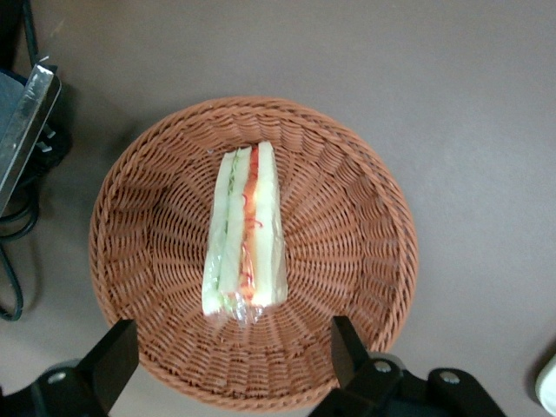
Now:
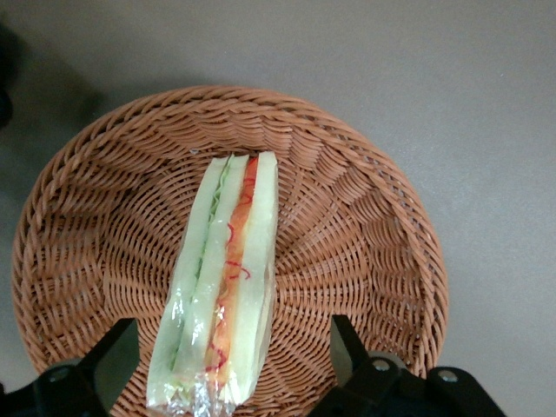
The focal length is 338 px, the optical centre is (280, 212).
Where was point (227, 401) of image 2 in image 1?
[257, 305]
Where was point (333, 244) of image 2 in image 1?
[325, 207]
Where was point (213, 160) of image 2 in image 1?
[225, 155]
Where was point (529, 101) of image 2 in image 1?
[459, 75]
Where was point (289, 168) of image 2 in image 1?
[283, 153]
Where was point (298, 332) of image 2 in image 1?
[308, 281]
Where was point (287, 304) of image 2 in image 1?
[297, 259]
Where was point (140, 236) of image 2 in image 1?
[177, 222]
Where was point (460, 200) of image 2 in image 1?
[421, 159]
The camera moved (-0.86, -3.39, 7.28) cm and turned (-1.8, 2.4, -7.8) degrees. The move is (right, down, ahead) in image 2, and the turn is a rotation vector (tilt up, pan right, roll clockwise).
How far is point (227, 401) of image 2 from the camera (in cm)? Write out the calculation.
In image 1: (257, 305)
Lens distortion: small
Without the rotation = (257, 305) rotated by (1.8, -2.4, 7.8) degrees = (231, 289)
Parallax in y = 289 - 401 = -112 px
Pixels from centre = 289 - 212 = 77 px
Depth = (focal length · move down - pixels from centre · move ahead) / parallax = (338 · (-3.39) - 77 · 7.28) / (-112) = (-1145.82 - 560.56) / (-112) = -1706.38 / (-112) = 15.2 cm
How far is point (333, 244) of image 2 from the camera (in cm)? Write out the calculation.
In image 1: (325, 207)
Lens distortion: small
Without the rotation = (325, 207) rotated by (1.8, -2.4, 7.8) degrees = (312, 202)
Parallax in y = 202 - 244 = -42 px
Pixels from centre = 202 - 212 = -10 px
Depth = (focal length · move down - pixels from centre · move ahead) / parallax = (338 · (-3.39) - (-10) · 7.28) / (-42) = (-1145.82 - (-72.8)) / (-42) = -1073.02 / (-42) = 25.5 cm
